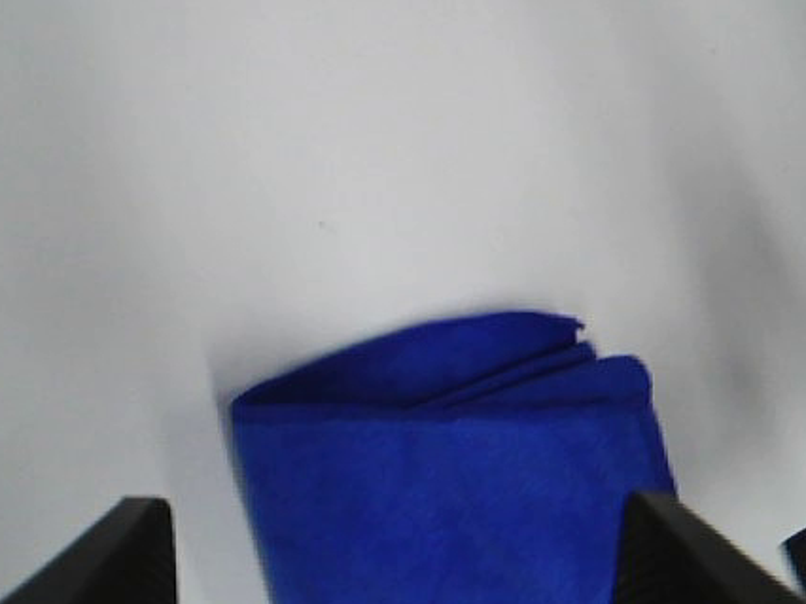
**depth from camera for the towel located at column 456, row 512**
I'd say 33.4 centimeters.

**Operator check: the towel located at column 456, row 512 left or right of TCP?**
Right, I think.

